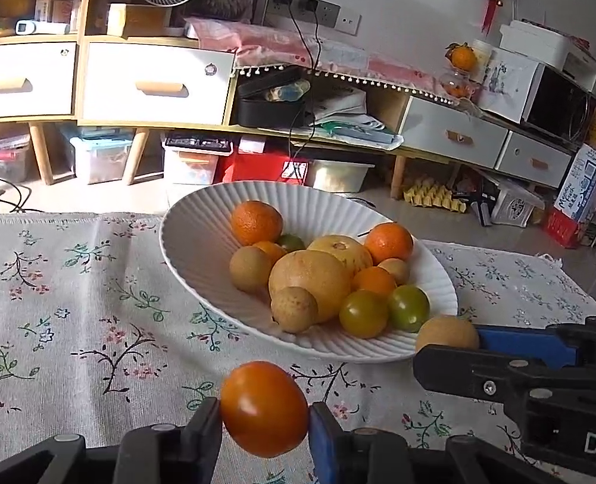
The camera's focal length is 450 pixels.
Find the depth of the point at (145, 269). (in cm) That's 29.4cm.
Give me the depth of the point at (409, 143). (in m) The depth is 1.344m.
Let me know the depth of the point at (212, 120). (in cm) About 110.8cm from the camera.
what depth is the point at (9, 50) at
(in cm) About 80.1cm.
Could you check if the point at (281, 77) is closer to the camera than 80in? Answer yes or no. yes
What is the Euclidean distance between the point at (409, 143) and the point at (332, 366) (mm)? It comes to 1204mm.
